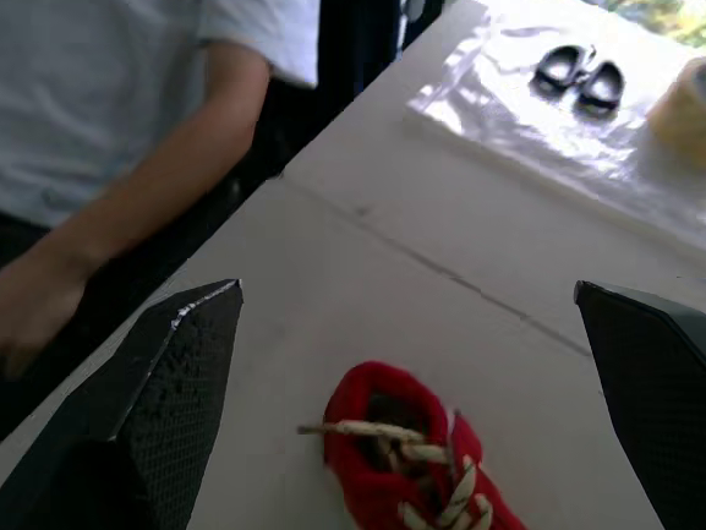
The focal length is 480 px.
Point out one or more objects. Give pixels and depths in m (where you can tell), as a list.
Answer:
- white shirt (94, 75)
- loose red shoe (415, 479): 0.197 m

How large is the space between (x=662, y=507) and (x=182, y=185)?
37.0 centimetres

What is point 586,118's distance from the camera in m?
0.440

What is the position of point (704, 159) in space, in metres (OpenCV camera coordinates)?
(0.311, -0.093, 0.415)

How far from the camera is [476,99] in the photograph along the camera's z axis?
437mm

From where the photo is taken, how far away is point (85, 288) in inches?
15.58

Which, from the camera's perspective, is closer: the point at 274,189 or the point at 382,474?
the point at 382,474

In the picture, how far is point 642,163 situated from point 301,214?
304mm

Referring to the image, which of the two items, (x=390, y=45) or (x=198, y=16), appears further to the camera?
(x=390, y=45)

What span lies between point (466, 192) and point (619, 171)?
0.479ft

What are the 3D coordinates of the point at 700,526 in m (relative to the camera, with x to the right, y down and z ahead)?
(0.046, 0.035, 0.063)

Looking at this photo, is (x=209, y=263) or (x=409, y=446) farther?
(x=209, y=263)

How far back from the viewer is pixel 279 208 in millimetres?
342

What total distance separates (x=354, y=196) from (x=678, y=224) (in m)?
0.260

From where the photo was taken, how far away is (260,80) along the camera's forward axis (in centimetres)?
41.2

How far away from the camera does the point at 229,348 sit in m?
0.096

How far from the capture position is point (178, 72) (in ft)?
1.560

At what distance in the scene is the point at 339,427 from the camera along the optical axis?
19.9 centimetres
